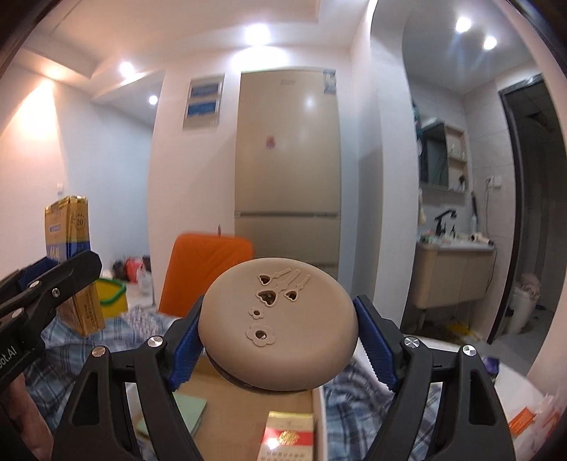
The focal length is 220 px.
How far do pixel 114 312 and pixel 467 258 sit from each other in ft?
5.74

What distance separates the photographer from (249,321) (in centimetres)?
8.6

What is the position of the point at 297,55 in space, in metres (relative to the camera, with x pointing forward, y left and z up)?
(1.344, -0.115, 1.544)

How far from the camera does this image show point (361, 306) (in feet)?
0.32

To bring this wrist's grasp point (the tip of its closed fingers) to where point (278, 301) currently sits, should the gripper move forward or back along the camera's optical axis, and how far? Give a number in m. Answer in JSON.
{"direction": "back", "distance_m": 0.032}

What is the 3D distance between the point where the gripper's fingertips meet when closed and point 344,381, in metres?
0.26

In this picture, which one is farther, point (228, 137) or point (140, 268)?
point (140, 268)

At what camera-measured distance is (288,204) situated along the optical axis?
3.353 ft

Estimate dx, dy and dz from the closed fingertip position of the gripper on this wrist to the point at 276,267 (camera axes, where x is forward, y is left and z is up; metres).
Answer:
(-0.018, 0.005, 0.022)

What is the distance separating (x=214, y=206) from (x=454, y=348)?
1.58 meters

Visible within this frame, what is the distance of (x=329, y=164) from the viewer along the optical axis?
991 mm

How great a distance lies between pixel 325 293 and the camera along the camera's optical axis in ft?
0.33

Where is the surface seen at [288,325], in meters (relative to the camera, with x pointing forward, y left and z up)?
(0.088, -0.002, -0.037)

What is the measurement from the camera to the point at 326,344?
3.20 inches

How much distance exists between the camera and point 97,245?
2.04m

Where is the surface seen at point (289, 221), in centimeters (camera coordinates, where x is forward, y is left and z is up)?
(103.4, -3.0, 8.6)

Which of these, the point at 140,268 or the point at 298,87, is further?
the point at 140,268

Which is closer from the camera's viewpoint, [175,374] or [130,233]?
[175,374]

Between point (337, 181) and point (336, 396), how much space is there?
3.038 ft

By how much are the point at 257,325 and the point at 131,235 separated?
134.77 inches

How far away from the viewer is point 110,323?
318 millimetres

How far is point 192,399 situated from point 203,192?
4.937 ft

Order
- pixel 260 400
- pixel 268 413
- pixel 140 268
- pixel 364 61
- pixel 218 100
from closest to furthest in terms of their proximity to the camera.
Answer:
pixel 268 413 → pixel 260 400 → pixel 364 61 → pixel 218 100 → pixel 140 268

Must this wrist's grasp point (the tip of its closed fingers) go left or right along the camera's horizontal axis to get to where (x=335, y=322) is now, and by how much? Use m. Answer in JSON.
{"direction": "right", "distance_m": 0.022}

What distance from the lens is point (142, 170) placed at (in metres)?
2.71

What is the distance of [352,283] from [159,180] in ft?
5.74

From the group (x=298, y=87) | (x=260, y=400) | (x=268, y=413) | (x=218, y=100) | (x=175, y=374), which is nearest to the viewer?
(x=175, y=374)
